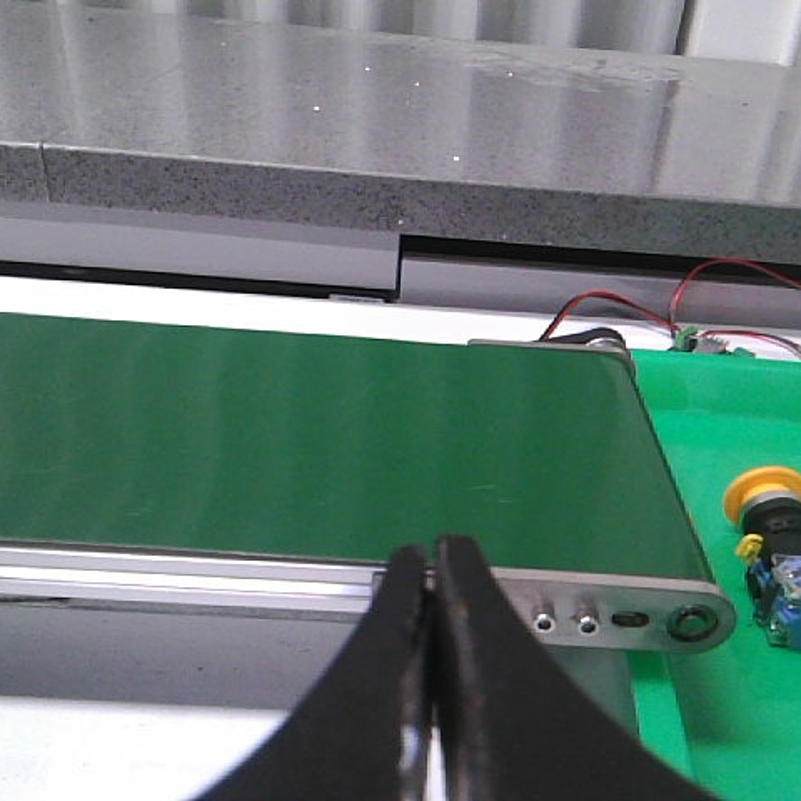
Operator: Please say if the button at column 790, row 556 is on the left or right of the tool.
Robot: right
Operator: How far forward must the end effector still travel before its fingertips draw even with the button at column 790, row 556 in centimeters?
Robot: 17.5
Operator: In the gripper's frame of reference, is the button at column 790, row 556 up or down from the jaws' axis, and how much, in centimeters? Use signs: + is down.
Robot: 10.4
